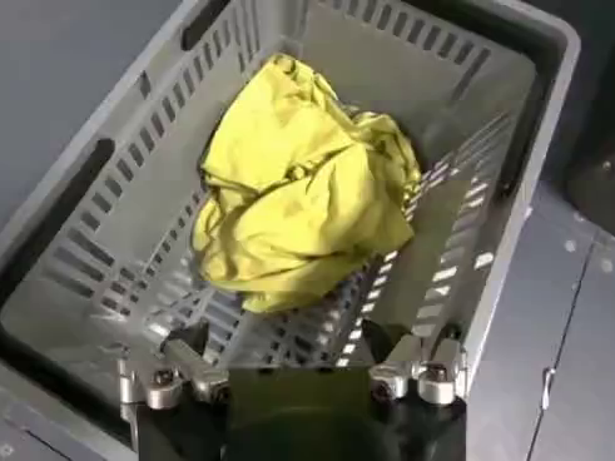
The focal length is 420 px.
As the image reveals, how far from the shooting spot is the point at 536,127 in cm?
36.2

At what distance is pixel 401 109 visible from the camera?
570 millimetres

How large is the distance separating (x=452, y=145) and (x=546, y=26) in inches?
6.47

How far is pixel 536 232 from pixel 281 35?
0.463m

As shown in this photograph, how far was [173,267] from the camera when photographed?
515 mm

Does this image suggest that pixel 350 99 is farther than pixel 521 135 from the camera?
Yes

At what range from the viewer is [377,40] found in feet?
1.671

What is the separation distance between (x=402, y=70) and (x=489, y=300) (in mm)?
326

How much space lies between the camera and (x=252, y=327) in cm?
52.2

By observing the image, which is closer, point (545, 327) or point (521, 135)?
point (521, 135)

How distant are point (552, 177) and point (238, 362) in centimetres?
54.9

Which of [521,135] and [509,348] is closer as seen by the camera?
[521,135]

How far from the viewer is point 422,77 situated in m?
0.515

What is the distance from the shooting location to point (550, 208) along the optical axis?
64.7 cm

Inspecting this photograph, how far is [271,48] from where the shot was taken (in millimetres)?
573

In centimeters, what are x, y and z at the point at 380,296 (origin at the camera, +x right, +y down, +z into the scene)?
(8.4, 7.7, 49.4)

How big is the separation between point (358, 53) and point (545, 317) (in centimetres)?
43.4

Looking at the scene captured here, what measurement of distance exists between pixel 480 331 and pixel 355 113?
0.391 metres

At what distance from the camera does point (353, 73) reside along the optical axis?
0.565 meters

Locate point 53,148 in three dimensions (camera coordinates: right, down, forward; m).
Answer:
(-0.382, -0.124, 0.589)

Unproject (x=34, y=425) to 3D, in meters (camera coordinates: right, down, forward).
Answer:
(-0.325, 0.232, 0.459)
